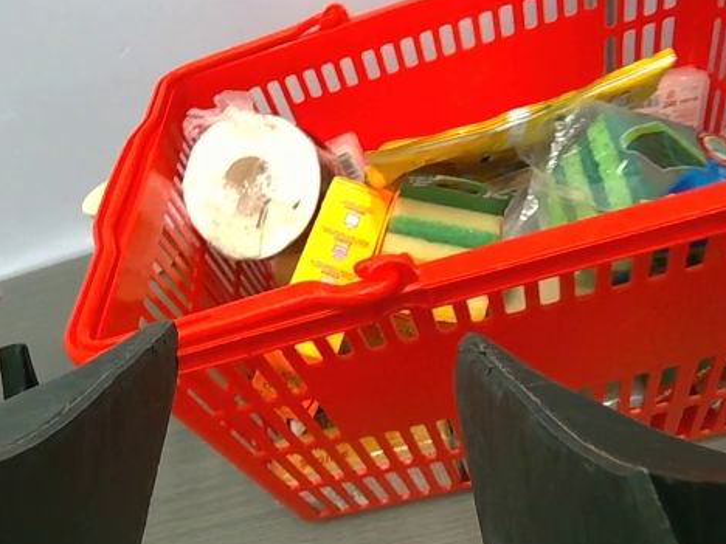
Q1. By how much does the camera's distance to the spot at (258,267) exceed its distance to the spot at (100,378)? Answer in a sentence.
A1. Taking the spot at (100,378) as the reference, the spot at (258,267) is farther away by 0.383m.

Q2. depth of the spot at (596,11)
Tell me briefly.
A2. The camera depth at the spot at (596,11) is 0.474m.

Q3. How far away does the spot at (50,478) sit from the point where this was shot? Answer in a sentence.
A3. The range from the camera to the spot at (50,478) is 0.080m.

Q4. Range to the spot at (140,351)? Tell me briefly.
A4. The spot at (140,351) appears at a camera distance of 0.121m.

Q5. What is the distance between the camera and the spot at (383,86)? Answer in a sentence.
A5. Relative to the camera, the spot at (383,86) sits at a depth of 0.492m.

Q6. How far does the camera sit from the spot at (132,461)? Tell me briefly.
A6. The spot at (132,461) is at a depth of 0.114m.

